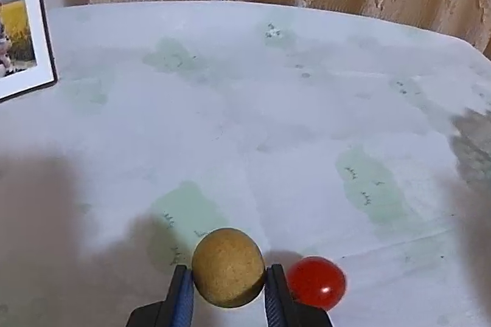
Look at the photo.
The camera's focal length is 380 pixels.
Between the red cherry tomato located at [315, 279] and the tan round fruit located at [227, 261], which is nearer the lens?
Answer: the tan round fruit
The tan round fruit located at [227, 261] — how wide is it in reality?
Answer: around 0.023 m
